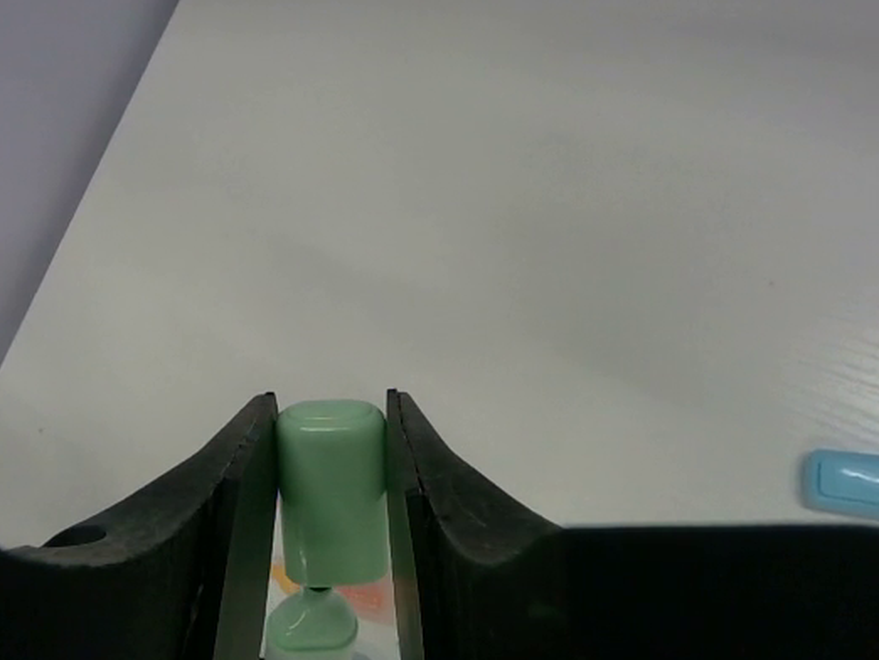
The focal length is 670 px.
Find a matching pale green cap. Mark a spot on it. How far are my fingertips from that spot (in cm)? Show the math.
Where the fingertips would meet: pixel (333, 411), depth ≈ 14.9 cm
Matching pale green cap: pixel (329, 438), depth ≈ 13.4 cm
Forward = object depth - fingertip depth = 13.4 - 14.9 = -1.5 cm
Right of the fingertips ≈ 0.0 cm
Down from the fingertips ≈ 0.4 cm
Distance = √(forward² + right² + down²) = √((-1.5)² + 0.0² + 0.4²) = 1.6 cm
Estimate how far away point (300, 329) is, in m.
0.437
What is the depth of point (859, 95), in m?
0.301
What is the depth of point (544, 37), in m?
0.399
